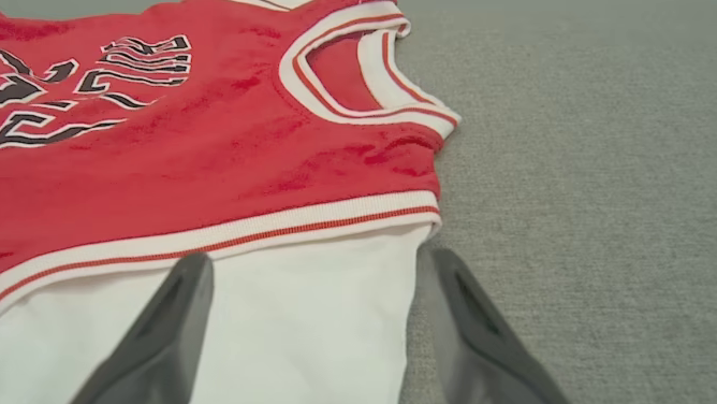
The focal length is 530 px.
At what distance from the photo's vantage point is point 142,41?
0.36 metres

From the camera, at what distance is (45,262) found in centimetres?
17.8

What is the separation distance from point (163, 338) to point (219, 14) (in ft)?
1.11

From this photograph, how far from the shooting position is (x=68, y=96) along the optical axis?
0.28 metres

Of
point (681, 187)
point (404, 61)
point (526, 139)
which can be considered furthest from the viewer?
point (404, 61)

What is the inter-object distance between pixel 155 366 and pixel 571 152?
220 millimetres

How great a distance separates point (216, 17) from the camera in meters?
0.37

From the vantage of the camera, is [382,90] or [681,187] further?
[382,90]

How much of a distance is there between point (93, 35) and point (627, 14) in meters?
0.38

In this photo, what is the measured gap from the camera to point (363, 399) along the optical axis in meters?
0.16

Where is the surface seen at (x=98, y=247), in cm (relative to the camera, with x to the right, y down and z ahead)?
(-9.7, 1.7, 18.7)

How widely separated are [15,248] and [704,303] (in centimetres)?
24.5

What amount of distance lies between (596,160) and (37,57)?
1.144 feet

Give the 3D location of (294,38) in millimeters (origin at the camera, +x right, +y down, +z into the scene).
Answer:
(-40, -101, 331)

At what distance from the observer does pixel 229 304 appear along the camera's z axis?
0.18m

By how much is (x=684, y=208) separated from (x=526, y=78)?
0.373 ft

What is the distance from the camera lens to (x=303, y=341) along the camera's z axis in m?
0.17

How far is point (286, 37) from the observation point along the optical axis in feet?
1.09

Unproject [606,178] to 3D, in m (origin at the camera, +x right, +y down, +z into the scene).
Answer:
(0.104, -0.009, 0.236)

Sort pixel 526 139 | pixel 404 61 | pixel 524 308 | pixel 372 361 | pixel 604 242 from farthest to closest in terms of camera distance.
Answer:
pixel 404 61, pixel 526 139, pixel 604 242, pixel 524 308, pixel 372 361

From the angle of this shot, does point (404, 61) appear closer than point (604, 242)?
No

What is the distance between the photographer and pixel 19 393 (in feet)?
0.49

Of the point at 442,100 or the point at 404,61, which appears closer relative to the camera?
the point at 442,100
